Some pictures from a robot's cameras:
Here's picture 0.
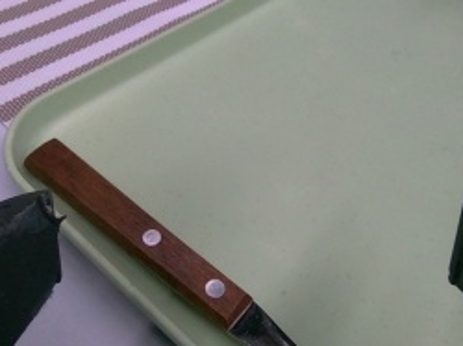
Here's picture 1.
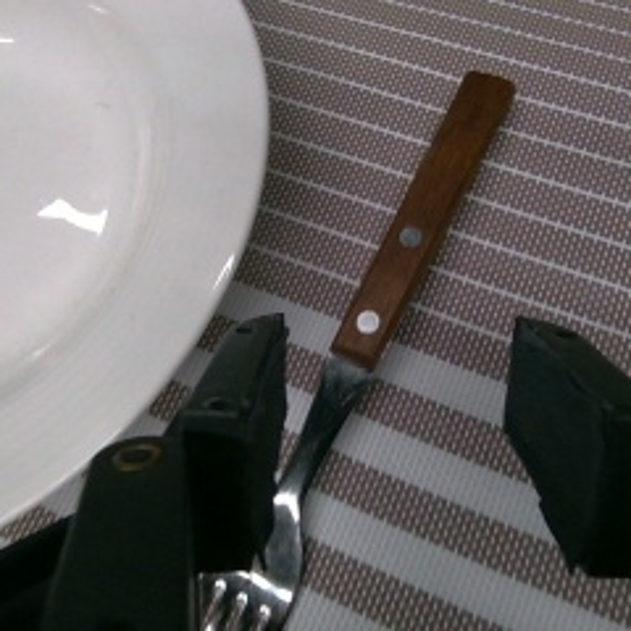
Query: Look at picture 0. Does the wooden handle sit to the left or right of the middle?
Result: left
